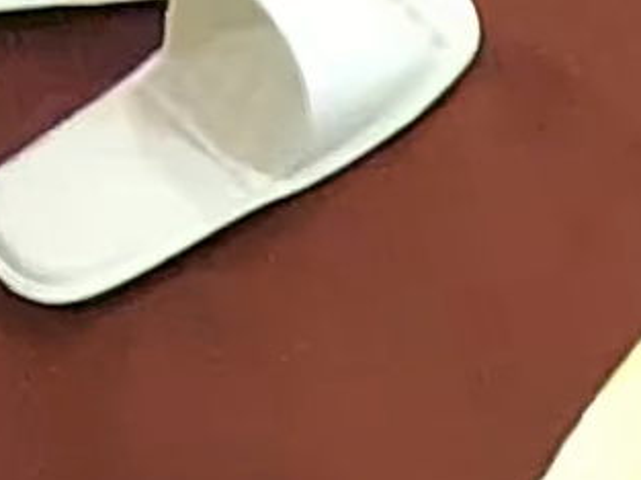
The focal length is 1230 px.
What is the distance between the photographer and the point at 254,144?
1.596 ft

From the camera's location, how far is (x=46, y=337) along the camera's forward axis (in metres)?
0.447

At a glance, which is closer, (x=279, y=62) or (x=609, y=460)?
(x=609, y=460)

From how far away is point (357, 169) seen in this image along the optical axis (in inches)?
19.37

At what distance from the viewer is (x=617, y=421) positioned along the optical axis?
16.98 inches

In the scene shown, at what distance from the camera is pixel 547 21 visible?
1.738 ft

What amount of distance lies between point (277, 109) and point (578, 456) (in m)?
0.179

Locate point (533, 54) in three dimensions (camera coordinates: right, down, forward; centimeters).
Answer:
(9.1, -7.9, 52.3)

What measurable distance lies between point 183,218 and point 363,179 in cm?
7.3

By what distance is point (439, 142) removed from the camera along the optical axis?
49.8cm

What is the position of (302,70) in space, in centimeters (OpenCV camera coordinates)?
(-0.7, -6.8, 49.3)

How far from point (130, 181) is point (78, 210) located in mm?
23

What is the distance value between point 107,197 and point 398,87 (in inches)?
5.04

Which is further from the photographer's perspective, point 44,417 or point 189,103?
point 189,103

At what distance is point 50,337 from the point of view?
0.447 metres

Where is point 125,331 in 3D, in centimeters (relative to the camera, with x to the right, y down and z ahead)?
(-7.0, 3.3, 44.6)

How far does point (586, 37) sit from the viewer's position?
525 mm

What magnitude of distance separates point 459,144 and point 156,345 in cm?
14.8

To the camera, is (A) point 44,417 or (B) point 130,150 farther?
(B) point 130,150

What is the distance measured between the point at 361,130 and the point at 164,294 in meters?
0.106

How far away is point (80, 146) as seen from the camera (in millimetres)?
488
